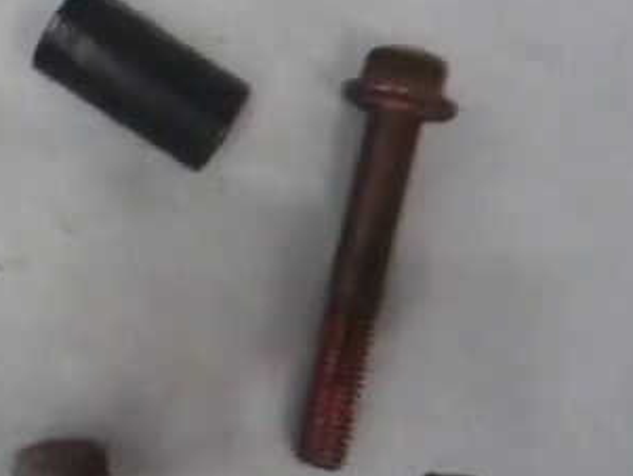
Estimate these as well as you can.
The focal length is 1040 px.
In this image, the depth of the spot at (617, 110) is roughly 0.188 meters.
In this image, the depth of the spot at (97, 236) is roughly 0.164 meters.
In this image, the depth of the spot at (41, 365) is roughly 0.160 meters.
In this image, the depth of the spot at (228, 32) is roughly 0.171 meters.
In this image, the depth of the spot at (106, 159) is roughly 0.165 meters.
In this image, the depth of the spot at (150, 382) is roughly 0.165 meters.
